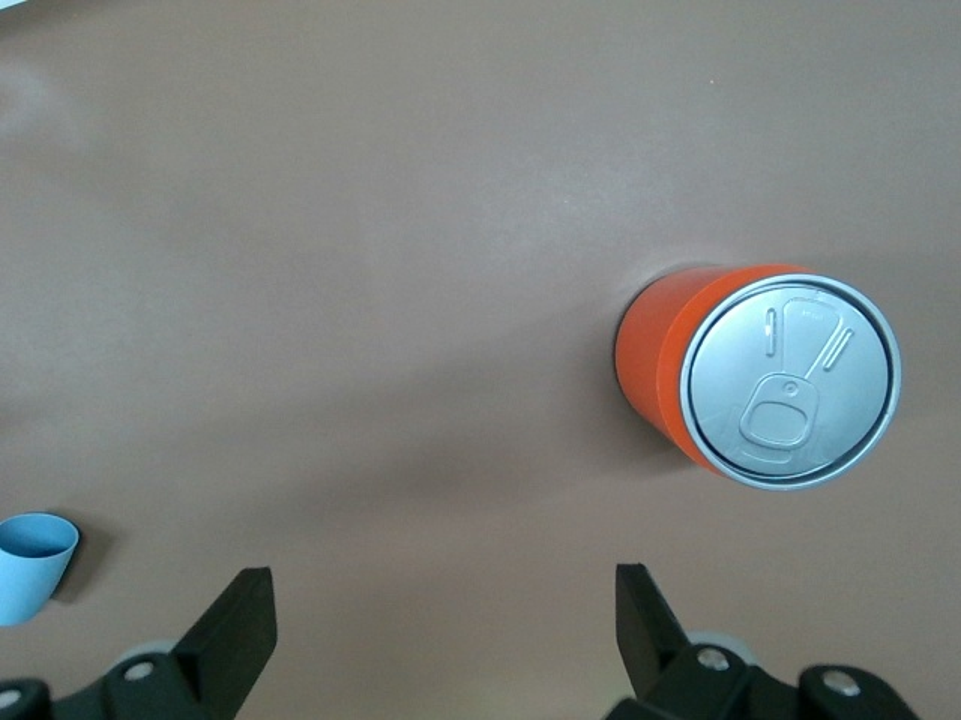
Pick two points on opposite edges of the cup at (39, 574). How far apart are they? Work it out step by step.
Actual span ≈ 11.1 cm
Edges: (39, 513), (39, 609)
Span in pixels = 609 - 513 = 96 px
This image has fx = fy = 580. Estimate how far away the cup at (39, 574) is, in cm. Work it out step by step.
Distance = focal length × actual span / span in pixels = 580 × 11.1 / 96 = 67.1 cm
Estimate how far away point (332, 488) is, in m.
0.67
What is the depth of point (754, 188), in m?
0.60
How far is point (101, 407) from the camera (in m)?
0.67
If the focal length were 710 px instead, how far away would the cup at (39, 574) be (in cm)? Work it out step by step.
Distance = focal length × actual span / span in pixels = 710 × 11.1 / 96 = 82.1 cm
